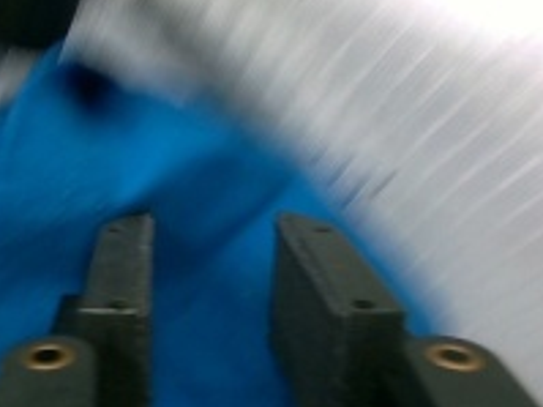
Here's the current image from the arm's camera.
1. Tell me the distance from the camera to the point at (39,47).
Around 5.0 in
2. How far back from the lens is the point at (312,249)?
Around 3.7 in
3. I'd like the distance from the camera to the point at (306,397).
Around 3.4 in
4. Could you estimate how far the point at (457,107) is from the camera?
Around 10.9 in
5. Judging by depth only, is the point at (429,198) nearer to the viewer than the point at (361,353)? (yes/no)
No
